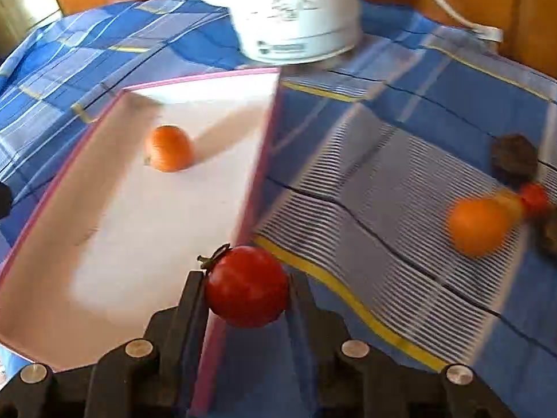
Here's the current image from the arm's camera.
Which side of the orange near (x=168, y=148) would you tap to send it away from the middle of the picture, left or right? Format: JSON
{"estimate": "right"}
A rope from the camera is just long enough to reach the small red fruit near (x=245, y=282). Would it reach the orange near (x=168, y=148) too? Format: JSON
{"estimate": "no"}
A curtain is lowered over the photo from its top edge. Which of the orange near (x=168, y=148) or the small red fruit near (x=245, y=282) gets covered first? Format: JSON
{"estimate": "the orange"}
